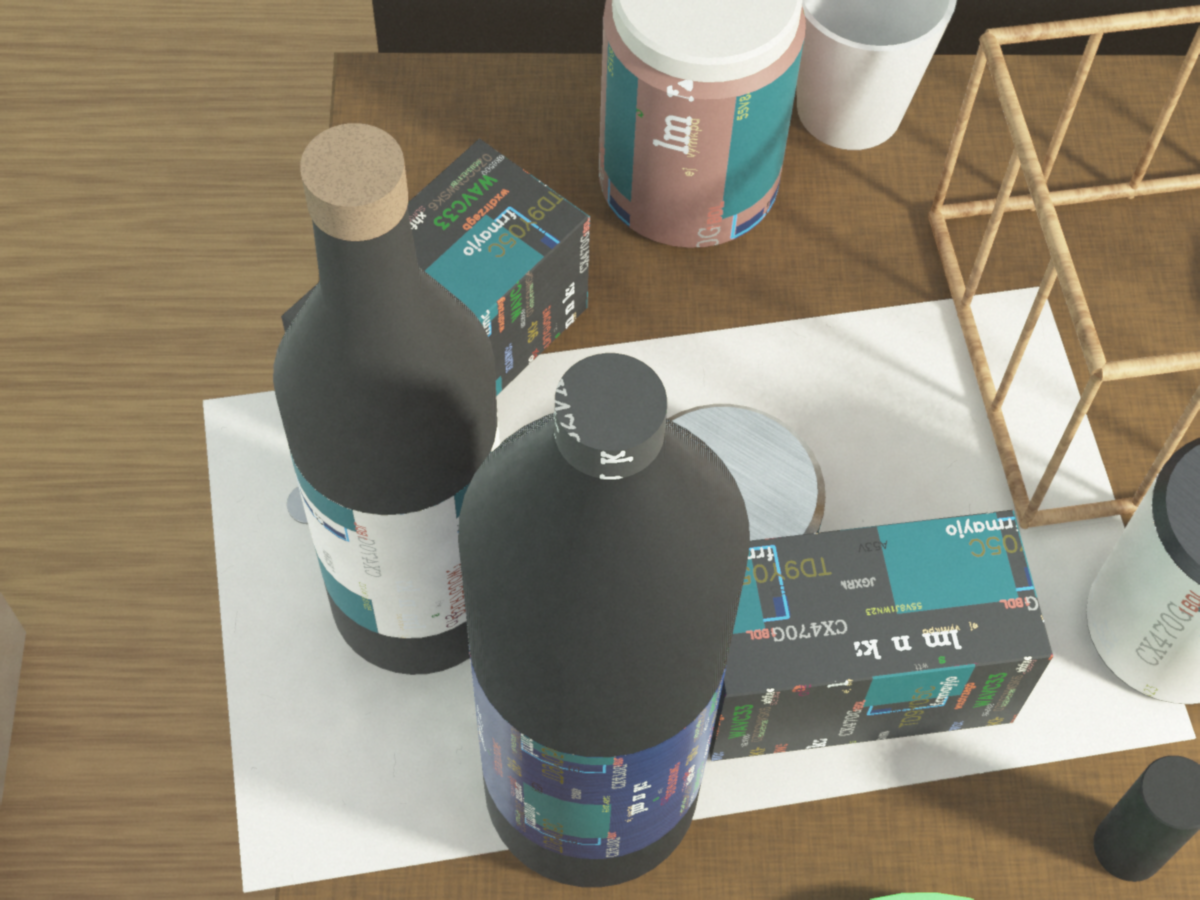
I need to know: is the cup at <862, 77> nearer the camera than the bottle at <383, 410> is?
No.

How far away does the box at <880, 636> sit from the point where this was shot? Give it in cm.
72.3 cm.

Does the camera see the spot at pixel <990, 466> at a greater distance than the spot at pixel <676, 561>?
Yes.

Please report the distance between the lens and the spot at pixel <1037, 809>. Give it in cm.
76.9 cm.

How far from the camera would you say the spot at pixel <950, 46> is? Give it in cm.
130.2 cm.

Please give distance of the box at <880, 636> from the spot at pixel <1037, 809>. Give it in cm.
11.4 cm.

